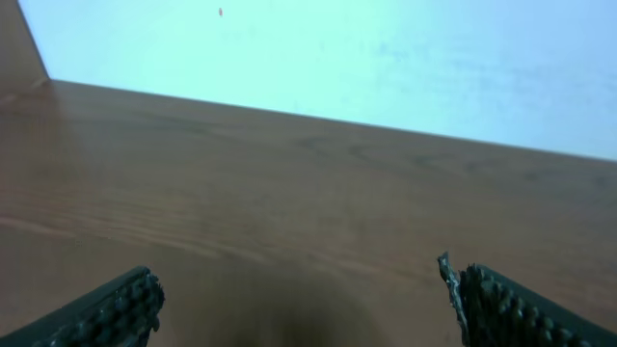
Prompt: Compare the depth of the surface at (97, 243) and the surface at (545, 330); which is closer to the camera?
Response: the surface at (545, 330)

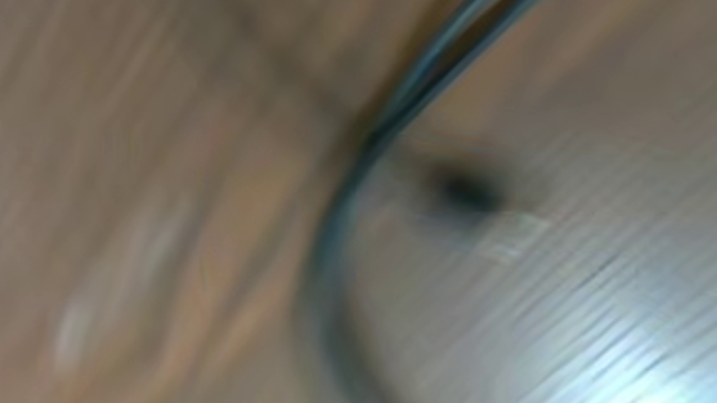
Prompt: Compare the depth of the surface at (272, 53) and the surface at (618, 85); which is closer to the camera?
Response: the surface at (618, 85)

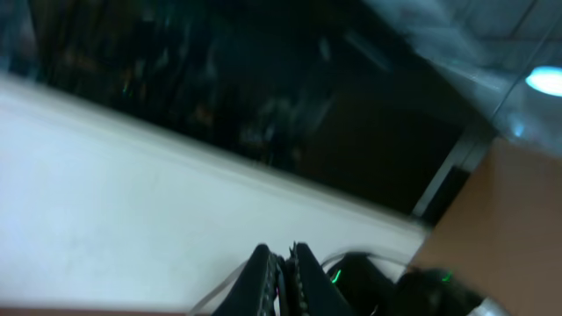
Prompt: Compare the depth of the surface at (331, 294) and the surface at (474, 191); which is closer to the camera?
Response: the surface at (331, 294)

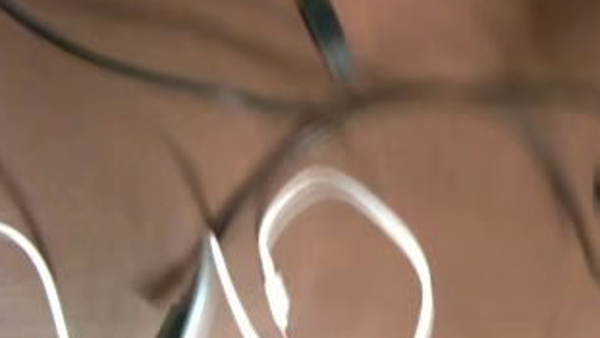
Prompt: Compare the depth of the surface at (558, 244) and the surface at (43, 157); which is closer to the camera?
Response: the surface at (43, 157)

